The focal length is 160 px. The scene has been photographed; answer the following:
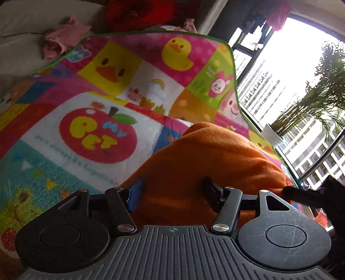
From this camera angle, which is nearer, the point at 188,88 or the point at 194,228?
the point at 194,228

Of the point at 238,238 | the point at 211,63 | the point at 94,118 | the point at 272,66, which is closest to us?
the point at 238,238

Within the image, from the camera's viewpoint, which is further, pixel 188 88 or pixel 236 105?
pixel 236 105

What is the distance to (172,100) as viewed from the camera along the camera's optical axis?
1.941ft

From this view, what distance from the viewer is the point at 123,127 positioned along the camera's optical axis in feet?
0.899

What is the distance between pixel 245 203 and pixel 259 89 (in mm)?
2881

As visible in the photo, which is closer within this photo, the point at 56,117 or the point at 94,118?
the point at 56,117

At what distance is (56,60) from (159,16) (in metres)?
0.614

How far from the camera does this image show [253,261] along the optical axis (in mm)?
40

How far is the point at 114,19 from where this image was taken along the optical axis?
70.9 centimetres

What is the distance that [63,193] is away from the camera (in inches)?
5.67

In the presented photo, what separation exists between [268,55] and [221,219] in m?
3.092

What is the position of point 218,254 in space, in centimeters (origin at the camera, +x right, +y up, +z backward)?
(1.6, -4.0, -4.5)

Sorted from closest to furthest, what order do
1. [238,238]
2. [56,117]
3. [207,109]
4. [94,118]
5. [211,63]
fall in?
[238,238] < [56,117] < [94,118] < [211,63] < [207,109]

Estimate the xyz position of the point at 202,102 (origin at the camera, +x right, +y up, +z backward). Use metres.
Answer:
(0.124, 0.161, -0.639)

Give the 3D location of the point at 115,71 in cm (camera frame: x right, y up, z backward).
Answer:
(-21.5, 26.8, -53.8)

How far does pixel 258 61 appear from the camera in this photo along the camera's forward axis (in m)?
2.320

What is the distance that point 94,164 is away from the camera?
0.194 metres

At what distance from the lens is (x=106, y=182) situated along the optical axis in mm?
186

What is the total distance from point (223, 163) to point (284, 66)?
278.7 cm

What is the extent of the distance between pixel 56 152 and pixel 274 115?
2.702 m

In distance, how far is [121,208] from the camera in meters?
0.077

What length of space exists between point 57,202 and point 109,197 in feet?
0.341
